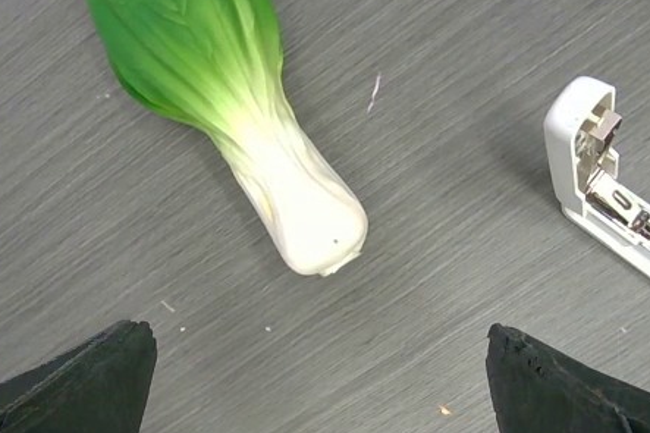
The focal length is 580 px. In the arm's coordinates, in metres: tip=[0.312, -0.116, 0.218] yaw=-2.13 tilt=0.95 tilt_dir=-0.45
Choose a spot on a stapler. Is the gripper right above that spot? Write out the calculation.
Stapler: at (583, 122)
Where the gripper would land: (373, 317)
Error right in the image ≈ 0.092 m
Error up in the image ≈ 0.080 m
Image right, in the arm's axes = (cos(yaw), sin(yaw)) = (cos(-2.13), sin(-2.13)) = (-0.531, -0.848)
Image up, in the arm's axes = (-sin(yaw), cos(yaw)) = (0.848, -0.531)
Move = error right * image right + error up * image up = 0.092 * (-0.531, -0.848) + 0.080 * (0.848, -0.531) = (0.019, -0.120) m
Target = tip + move = (0.312, -0.116) + (0.019, -0.120) = (0.331, -0.236) m
Length of the move = sqrt(0.019^2 + (-0.120)^2) = 0.121 m
Lined up (within 0.02 m)? 0.121 >= 0.02, so no
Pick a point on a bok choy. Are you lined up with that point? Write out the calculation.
Bok choy: at (181, 9)
Where the gripper would land: (373, 317)
Error right in the image ≈ -0.095 m
Error up in the image ≈ 0.165 m
Image right, in the arm's axes = (cos(yaw), sin(yaw)) = (cos(-2.13), sin(-2.13)) = (-0.531, -0.848)
Image up, in the arm's axes = (-sin(yaw), cos(yaw)) = (0.848, -0.531)
Move = error right * image right + error up * image up = -0.095 * (-0.531, -0.848) + 0.165 * (0.848, -0.531) = (0.190, -0.007) m
Target = tip + move = (0.312, -0.116) + (0.190, -0.007) = (0.502, -0.123) m
Length of the move = sqrt(0.190^2 + (-0.007)^2) = 0.190 m
Lined up (within 0.02 m)? 0.190 >= 0.02, so no
